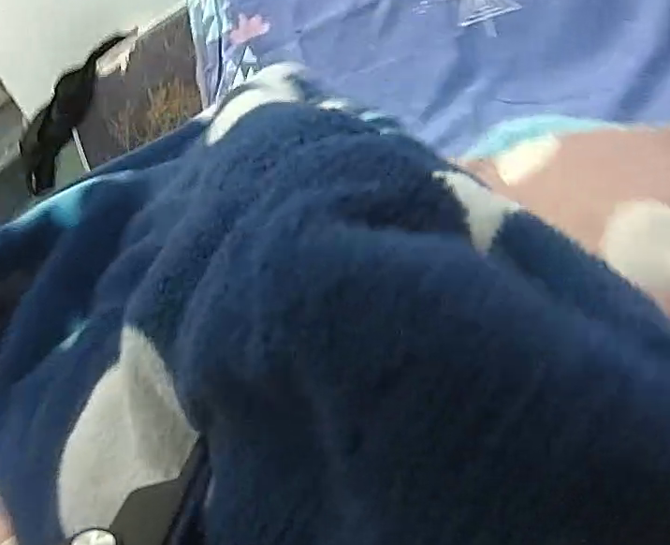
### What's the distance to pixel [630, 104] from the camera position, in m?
0.617 m.

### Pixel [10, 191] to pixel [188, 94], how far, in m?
2.436 m.

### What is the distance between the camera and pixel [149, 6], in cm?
121.5 cm.

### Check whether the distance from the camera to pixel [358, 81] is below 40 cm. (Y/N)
N.

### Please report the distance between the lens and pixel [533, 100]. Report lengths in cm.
70.8 cm.

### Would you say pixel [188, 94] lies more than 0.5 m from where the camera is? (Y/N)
Y.

